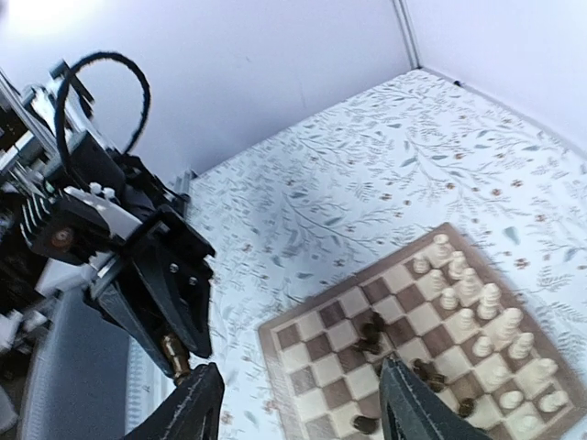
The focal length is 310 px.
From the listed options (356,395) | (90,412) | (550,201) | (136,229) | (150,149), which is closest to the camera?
(136,229)

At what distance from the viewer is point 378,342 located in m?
0.304

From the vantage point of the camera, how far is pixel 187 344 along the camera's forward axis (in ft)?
0.544

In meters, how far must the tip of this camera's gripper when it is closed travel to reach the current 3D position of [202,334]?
0.110

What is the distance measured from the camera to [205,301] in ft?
0.711

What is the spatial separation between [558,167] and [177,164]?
0.891 meters

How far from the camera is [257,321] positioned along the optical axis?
42.2cm

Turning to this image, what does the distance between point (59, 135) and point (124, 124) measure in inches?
26.44

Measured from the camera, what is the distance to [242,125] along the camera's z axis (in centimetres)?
82.0

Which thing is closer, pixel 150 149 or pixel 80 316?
pixel 80 316

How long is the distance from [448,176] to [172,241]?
1.365ft

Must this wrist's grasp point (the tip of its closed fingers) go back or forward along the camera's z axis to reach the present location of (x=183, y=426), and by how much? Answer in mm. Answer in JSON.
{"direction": "back", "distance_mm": 30}

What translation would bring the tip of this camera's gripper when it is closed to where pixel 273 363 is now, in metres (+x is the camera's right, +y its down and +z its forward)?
(-0.026, 0.119, 0.247)

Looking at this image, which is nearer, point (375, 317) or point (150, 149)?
point (375, 317)

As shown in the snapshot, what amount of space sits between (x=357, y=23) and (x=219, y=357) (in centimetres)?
81.9

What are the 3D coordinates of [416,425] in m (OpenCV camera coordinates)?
(0.032, 0.054, 0.064)

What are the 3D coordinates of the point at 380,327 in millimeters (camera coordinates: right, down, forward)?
(89, 116, 308)

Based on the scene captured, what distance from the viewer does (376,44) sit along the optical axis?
2.470 ft

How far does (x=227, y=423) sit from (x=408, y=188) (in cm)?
42.9

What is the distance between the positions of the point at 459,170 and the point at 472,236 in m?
0.136

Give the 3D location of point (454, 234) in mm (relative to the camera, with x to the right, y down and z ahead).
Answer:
(198, 21, 355)

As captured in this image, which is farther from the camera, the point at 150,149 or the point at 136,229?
the point at 150,149

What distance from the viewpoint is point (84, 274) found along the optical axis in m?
0.714

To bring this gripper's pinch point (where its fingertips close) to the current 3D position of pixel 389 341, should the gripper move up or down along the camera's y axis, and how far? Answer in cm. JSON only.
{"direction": "down", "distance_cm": 7.8}

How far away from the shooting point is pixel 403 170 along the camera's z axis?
1.664ft

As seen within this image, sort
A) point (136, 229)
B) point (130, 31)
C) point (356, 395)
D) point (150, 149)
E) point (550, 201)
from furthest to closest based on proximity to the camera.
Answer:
point (150, 149), point (130, 31), point (550, 201), point (356, 395), point (136, 229)

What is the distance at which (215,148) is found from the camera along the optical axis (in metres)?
0.845
